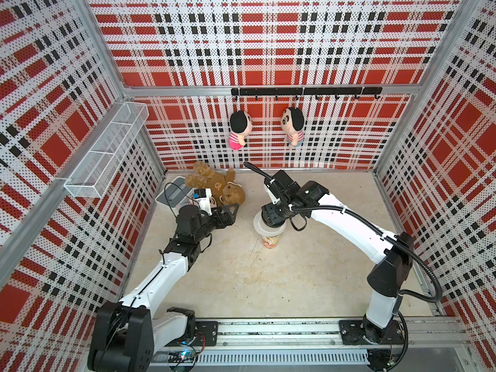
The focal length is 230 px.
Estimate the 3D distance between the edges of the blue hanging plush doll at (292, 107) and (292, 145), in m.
0.157
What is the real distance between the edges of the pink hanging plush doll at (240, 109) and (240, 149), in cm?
16.7
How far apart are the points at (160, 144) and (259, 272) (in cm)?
78.6
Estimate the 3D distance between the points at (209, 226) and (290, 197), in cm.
28.6
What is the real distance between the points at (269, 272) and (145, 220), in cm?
65.4
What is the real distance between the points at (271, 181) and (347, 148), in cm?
75.3
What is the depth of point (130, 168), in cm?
99.2
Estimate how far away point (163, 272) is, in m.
0.523
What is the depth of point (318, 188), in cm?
56.4
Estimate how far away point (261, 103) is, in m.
0.986
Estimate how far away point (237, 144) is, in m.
1.015
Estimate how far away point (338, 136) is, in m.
1.138
